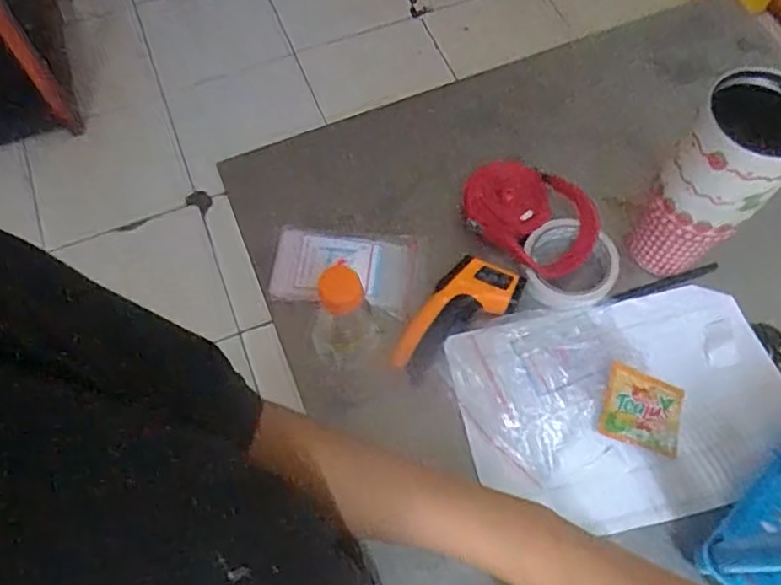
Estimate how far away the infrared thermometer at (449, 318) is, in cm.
63.6
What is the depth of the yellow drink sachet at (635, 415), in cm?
60.0
